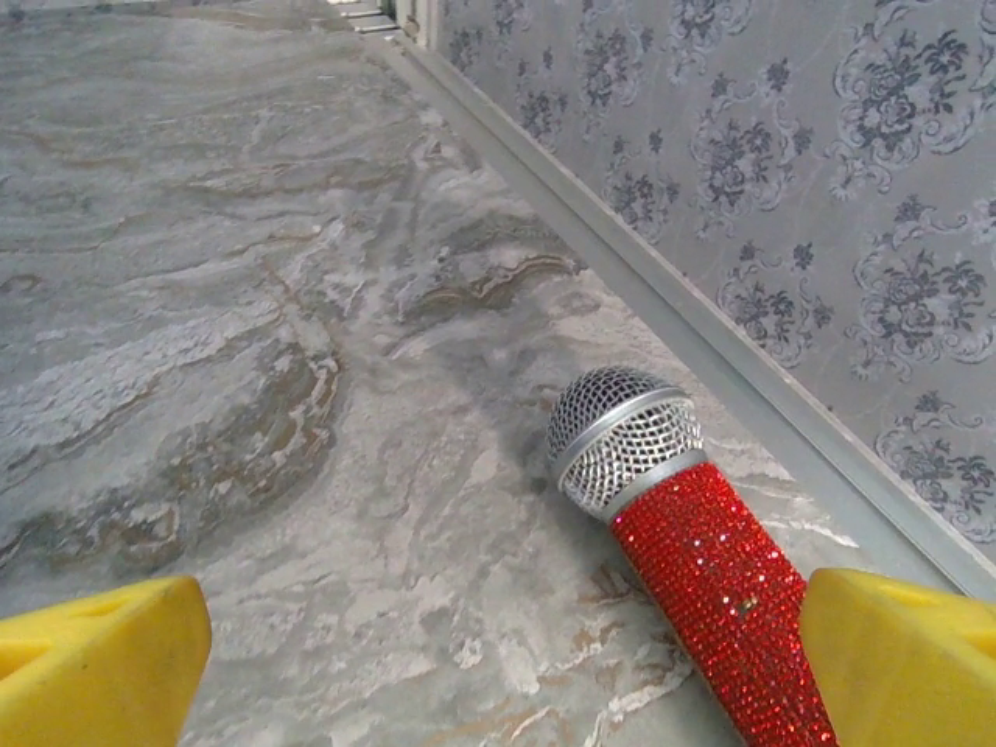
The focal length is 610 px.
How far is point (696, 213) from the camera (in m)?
0.35
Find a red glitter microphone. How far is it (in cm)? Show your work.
Location: (624, 436)
Opposite edges: (652, 596), (762, 526)
Size in pixels = √((762 - 652)² + (596 - 526)²) = 130 px
Real size ≈ 3.7 cm
Distance from the camera = focal length × real size / size in pixels = 610 × 3.7 / 130 = 17.4 cm
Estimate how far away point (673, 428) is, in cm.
18.1
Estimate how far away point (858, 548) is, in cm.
21.6
